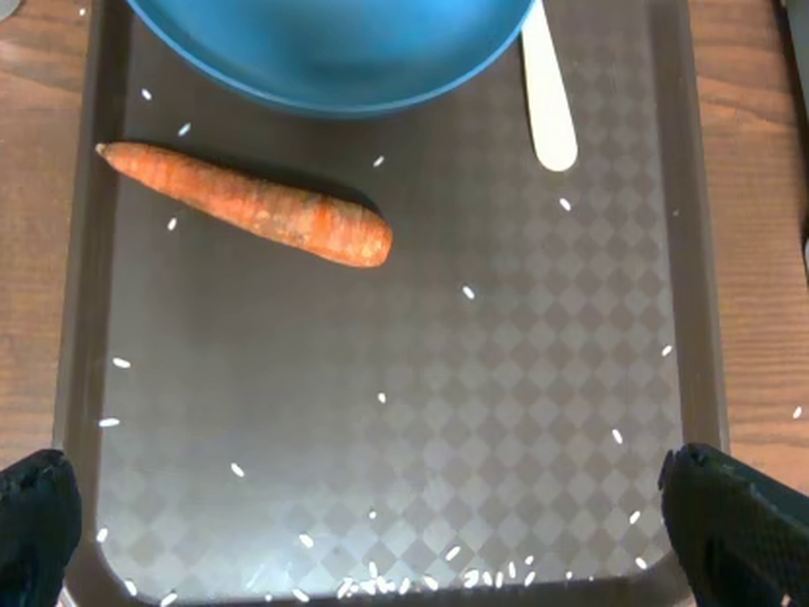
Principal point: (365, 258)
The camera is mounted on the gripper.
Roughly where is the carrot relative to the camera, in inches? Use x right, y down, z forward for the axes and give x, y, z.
(-1.0, -0.6, 10.5)
